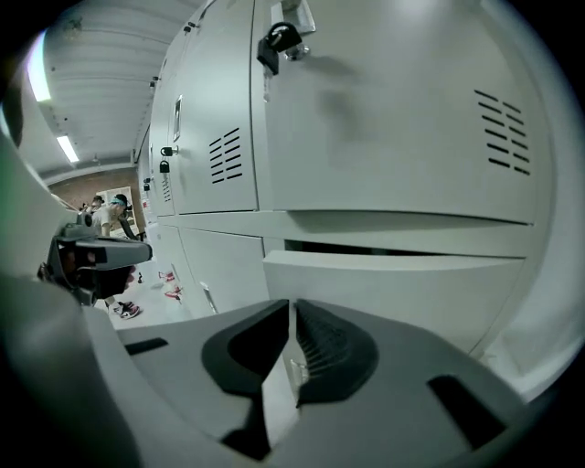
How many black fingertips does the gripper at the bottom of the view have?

The gripper has two black fingertips.

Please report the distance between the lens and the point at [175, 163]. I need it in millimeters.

230

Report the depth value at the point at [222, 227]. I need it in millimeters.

192

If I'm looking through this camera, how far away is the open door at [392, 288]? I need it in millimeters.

91

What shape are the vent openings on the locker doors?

Thin, narrow slots

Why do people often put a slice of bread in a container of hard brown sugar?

The sugar takes up moisture from the bread and becomes soft again.

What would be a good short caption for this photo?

Gripper facing a row of pale lockers

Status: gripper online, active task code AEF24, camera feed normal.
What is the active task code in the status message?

The active task code is AEF24.

